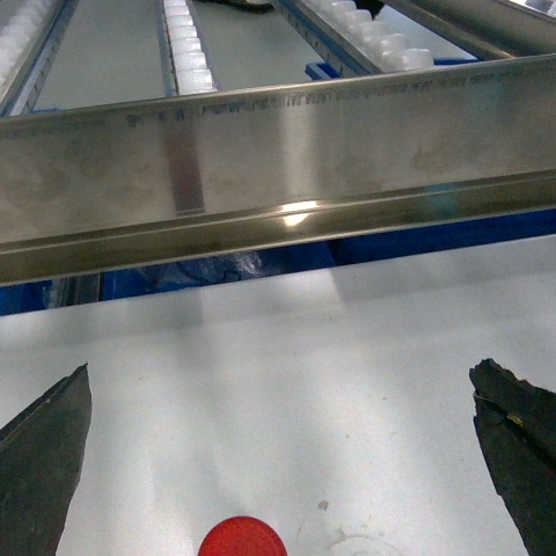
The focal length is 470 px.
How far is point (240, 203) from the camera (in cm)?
25.9
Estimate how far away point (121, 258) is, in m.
0.27
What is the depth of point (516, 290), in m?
0.36
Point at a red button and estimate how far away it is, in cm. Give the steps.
Location: (243, 535)
Edges: (206, 536), (277, 536)
Span in the image = 277 − 206 = 71 px
Physical span ≈ 3.0 cm
Distance = focal length × physical span / span in the image = 470 × 3.0 / 71 = 19.9 cm
